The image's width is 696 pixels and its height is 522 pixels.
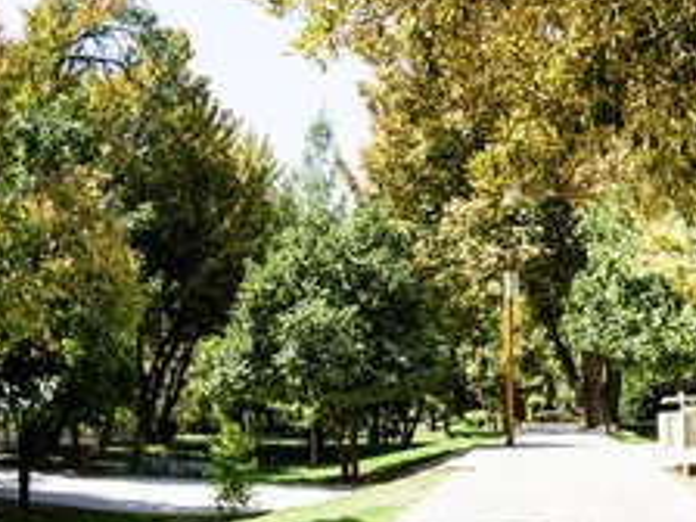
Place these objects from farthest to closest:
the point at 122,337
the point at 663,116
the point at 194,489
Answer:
the point at 194,489
the point at 122,337
the point at 663,116

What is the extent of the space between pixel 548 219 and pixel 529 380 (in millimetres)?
22154

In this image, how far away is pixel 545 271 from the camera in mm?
32028

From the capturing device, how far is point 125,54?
34.8m

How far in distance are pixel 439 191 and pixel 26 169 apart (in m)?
18.1

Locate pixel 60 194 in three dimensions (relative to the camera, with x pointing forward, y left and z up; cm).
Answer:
(1667, 402, 94)

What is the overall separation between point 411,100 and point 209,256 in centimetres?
2319

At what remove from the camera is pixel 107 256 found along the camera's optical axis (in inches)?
676

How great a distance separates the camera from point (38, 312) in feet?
47.5

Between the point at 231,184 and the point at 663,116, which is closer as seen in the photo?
the point at 663,116

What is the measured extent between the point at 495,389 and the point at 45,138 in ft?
113

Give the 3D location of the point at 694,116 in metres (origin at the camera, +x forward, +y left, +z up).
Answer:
(9.38, -3.13, 1.33)

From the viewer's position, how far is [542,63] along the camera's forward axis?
9173mm

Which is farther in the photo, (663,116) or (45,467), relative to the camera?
(45,467)

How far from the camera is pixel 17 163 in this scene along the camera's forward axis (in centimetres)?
1629

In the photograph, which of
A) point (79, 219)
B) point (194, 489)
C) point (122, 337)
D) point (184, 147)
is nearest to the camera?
point (79, 219)

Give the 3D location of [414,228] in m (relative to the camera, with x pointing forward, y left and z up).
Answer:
(32.29, -2.07, 0.97)

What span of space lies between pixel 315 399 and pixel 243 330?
2336mm

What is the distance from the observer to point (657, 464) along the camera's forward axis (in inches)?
753

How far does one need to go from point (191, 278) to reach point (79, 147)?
43.2 feet

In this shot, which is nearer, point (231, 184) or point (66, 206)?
point (66, 206)

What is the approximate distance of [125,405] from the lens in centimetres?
2809

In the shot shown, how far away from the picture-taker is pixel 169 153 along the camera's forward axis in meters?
32.6
